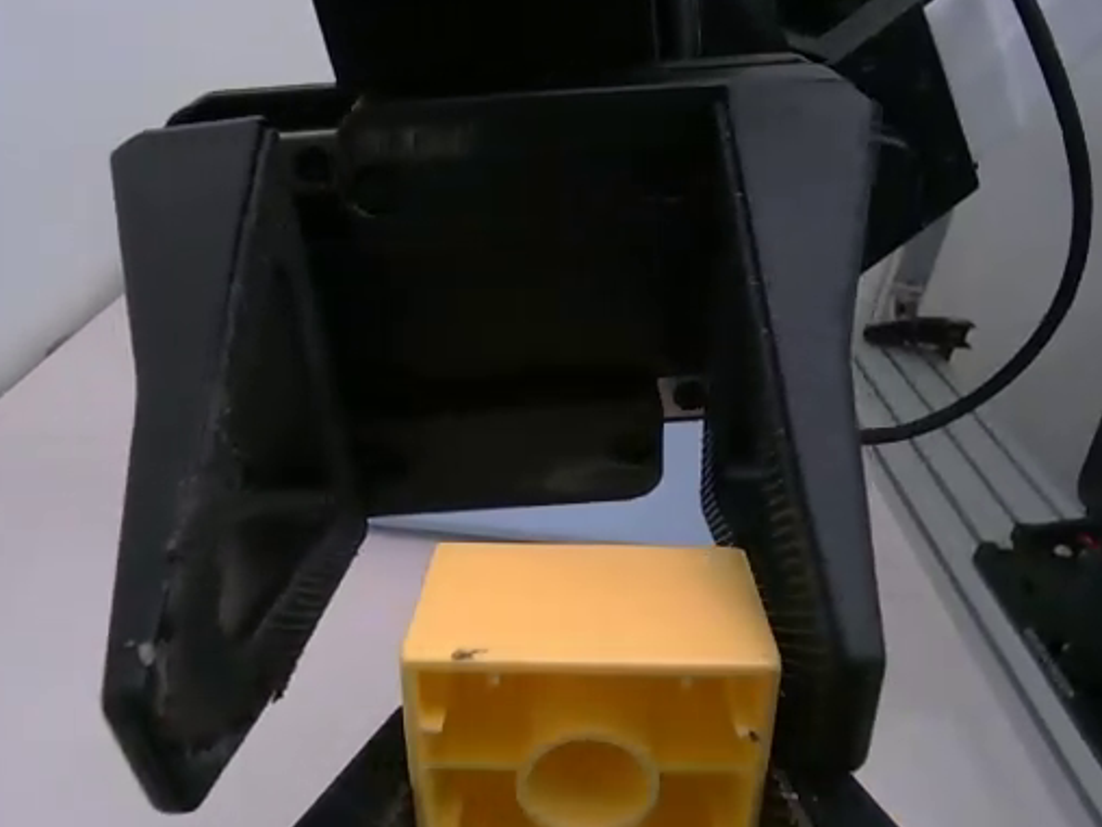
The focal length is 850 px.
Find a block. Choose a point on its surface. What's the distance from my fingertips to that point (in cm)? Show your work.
Where the fingertips would meet: at (582, 743), depth: about 9.5 cm
Block: at (593, 611), depth: about 7.6 cm
Forward = object depth - fingertip depth = 7.6 - 9.5 = -1.9 cm
Right of the fingertips: about 0.1 cm
Down from the fingertips: about -1.9 cm
Total distance = sqrt(forward^2 + right^2 + down^2) = sqrt((-1.9)^2 + 0.1^2 + (-1.9)^2) = 2.7 cm
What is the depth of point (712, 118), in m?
0.114
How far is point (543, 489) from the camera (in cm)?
14.6
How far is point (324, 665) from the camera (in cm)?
44.4
